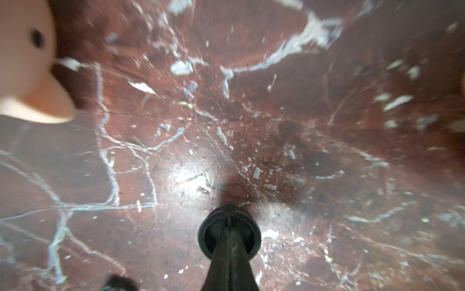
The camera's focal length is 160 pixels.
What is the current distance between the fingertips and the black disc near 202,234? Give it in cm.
1.6 cm
